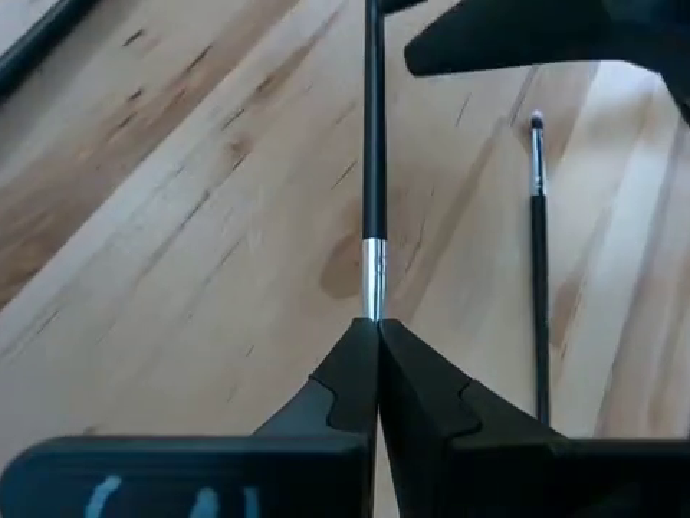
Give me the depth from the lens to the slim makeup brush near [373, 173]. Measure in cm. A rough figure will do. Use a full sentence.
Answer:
Along the camera's viewing axis, the slim makeup brush near [373, 173] is 12 centimetres out.
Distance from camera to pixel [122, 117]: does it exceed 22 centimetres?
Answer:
No.
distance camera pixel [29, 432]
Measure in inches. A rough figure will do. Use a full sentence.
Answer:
The camera sees pixel [29, 432] at a depth of 4 inches.
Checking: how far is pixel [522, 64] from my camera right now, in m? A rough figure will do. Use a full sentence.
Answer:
Pixel [522, 64] is at a depth of 0.13 metres.
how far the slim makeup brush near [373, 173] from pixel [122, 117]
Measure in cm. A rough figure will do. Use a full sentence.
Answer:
A straight line from the slim makeup brush near [373, 173] to pixel [122, 117] would be 6 centimetres long.
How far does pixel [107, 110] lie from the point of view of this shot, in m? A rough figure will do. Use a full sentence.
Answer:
Looking through the camera, pixel [107, 110] is about 0.11 metres away.
